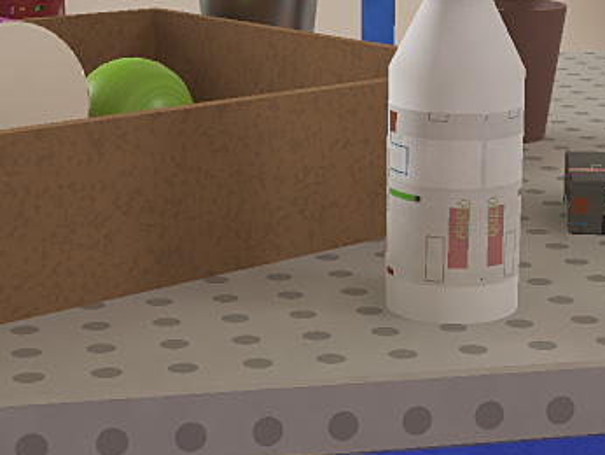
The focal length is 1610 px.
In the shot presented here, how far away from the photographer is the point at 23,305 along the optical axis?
2.089 ft

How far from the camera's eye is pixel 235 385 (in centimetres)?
56.7

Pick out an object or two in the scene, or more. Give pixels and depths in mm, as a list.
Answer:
- bottle (455, 153): 616 mm

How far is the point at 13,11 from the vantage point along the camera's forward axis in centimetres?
98.2

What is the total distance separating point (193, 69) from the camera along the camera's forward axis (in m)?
0.986

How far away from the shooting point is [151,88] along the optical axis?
2.716 ft

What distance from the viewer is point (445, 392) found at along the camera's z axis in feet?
1.908

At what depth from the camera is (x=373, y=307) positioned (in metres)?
0.655

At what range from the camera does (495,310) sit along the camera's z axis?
0.637 metres
